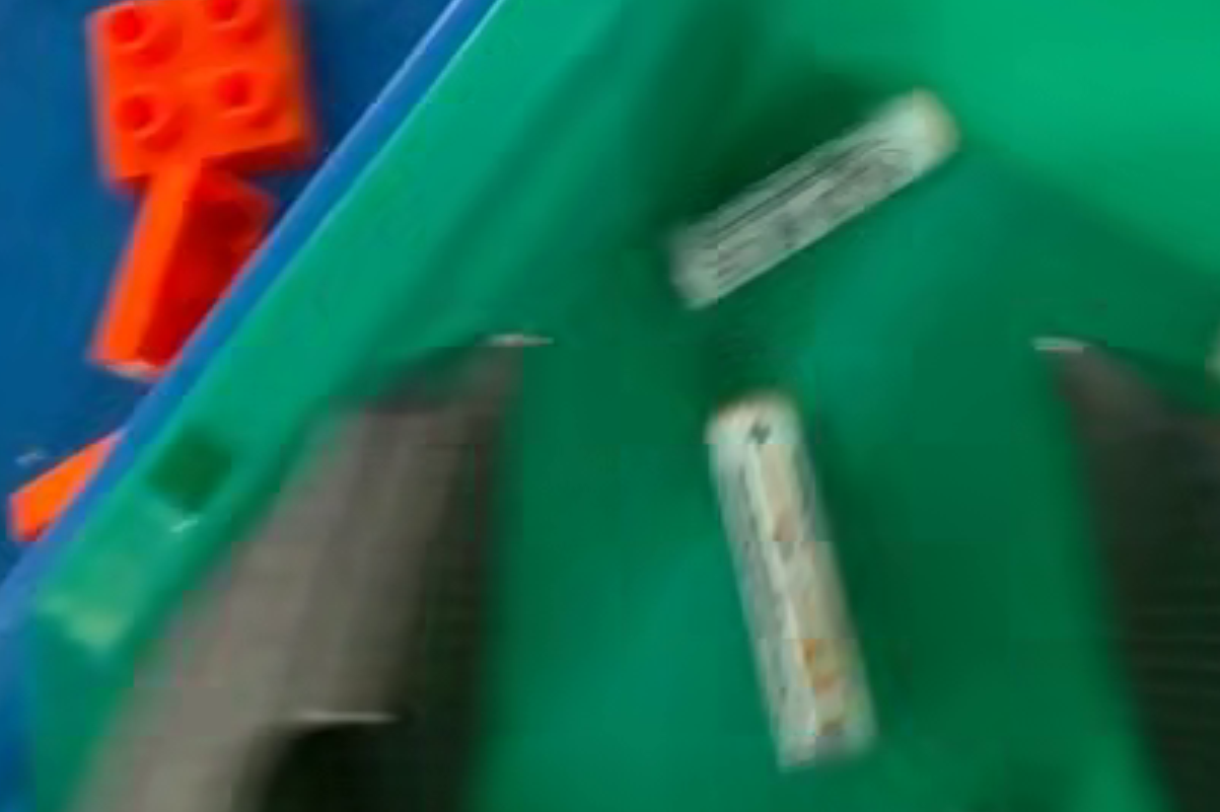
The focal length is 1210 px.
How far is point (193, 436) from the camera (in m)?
0.106
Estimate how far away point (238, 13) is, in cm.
20.3
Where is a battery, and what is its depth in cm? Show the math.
Position in the image: (819, 716)
Endpoints: (747, 400), (831, 755)
Span in pixels = sqrt((831 - 747)**2 + (755 - 400)**2) = 365 px
True span ~ 5.4 cm
Depth = focal length * true span / span in pixels = 1210 * 5.4 / 365 = 17.9 cm
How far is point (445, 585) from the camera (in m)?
0.070
